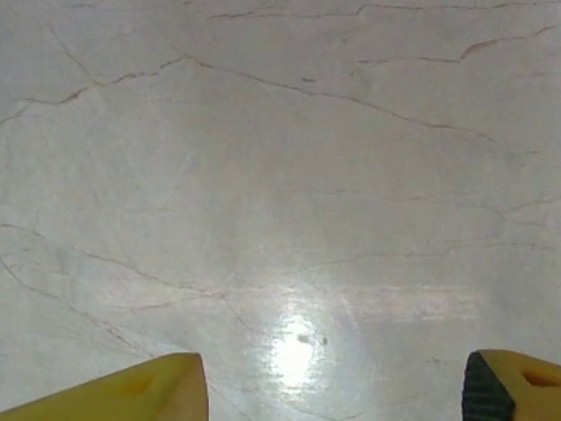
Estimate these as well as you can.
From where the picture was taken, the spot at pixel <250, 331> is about 23.0 cm away.
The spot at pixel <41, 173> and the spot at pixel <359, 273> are 12.3 cm apart.
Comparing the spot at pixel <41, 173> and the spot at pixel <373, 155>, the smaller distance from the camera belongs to the spot at pixel <373, 155>.
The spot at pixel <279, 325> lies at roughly 22.6 cm from the camera.
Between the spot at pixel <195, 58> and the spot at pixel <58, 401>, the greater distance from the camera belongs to the spot at pixel <195, 58>.
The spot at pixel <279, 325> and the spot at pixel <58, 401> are 15.0 cm apart.
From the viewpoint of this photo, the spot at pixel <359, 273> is 21.1 cm away.
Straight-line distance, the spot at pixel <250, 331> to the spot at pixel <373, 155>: 8.1 cm.
